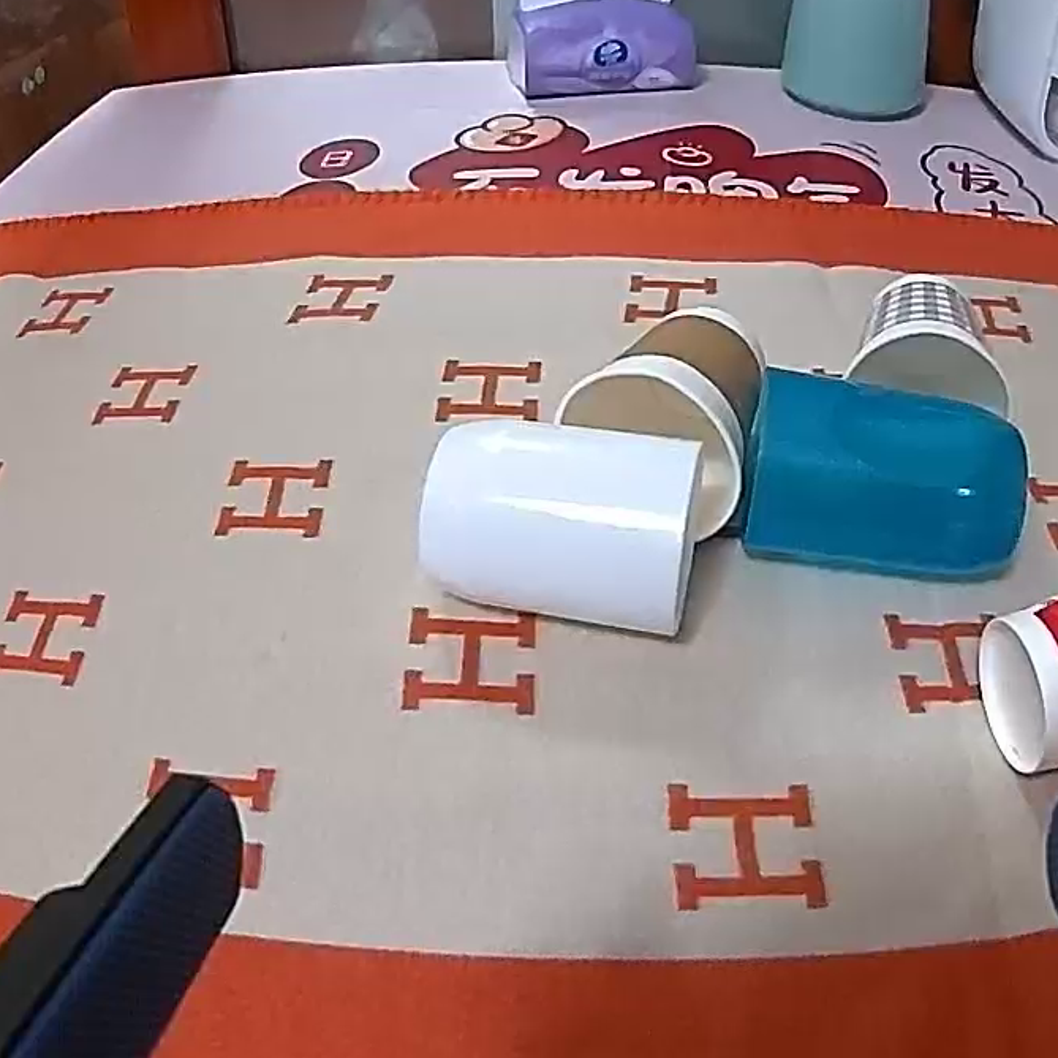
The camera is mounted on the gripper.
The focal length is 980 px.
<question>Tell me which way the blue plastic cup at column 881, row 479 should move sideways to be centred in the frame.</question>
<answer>left</answer>
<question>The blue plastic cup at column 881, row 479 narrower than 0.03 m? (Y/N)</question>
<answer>N</answer>
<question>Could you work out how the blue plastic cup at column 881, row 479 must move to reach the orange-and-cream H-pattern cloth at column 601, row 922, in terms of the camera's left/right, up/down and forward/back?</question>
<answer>left by 0.10 m, down by 0.13 m, back by 0.07 m</answer>
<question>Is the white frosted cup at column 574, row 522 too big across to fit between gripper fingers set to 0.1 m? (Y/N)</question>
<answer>N</answer>
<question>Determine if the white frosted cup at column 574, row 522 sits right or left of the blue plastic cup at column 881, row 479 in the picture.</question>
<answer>left</answer>
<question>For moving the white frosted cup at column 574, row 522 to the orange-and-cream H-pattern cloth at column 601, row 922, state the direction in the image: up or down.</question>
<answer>down</answer>
